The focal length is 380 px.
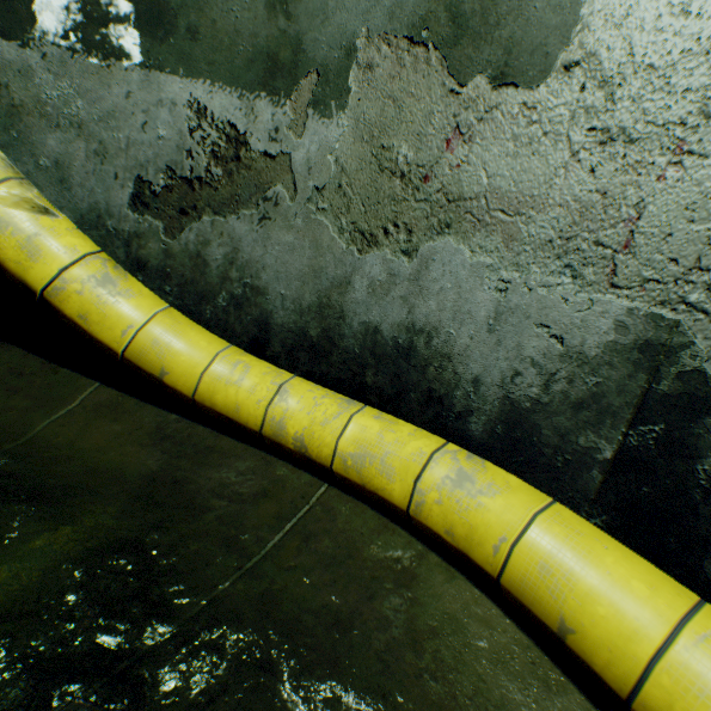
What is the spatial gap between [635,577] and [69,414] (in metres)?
2.83

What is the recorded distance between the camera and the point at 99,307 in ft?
6.73

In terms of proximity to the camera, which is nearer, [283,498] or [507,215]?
[507,215]

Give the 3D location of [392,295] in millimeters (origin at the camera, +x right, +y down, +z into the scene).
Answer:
(211, -335, 2161)

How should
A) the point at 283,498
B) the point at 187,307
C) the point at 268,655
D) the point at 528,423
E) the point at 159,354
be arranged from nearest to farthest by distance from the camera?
the point at 268,655 → the point at 528,423 → the point at 283,498 → the point at 159,354 → the point at 187,307

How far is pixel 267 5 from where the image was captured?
216cm

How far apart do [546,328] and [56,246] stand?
7.98 feet

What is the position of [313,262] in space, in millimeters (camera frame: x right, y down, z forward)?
(-254, -570, 2366)

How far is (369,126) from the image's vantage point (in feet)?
6.90

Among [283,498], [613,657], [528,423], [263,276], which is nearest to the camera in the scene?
[613,657]

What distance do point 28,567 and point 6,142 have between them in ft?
8.29

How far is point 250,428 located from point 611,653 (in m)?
1.76

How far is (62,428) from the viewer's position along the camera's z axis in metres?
2.21

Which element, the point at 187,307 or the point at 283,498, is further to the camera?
the point at 187,307

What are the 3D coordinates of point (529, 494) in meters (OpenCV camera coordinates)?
(0.70, 0.56, 1.51)

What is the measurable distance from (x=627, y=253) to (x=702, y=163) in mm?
347

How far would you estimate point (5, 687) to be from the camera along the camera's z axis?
4.05 feet

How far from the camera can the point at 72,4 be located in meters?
2.27

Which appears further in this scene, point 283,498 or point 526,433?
point 283,498

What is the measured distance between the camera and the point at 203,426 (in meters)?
2.35

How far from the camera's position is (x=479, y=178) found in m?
1.85

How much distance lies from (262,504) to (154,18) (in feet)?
9.22

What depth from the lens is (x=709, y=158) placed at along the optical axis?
1301mm
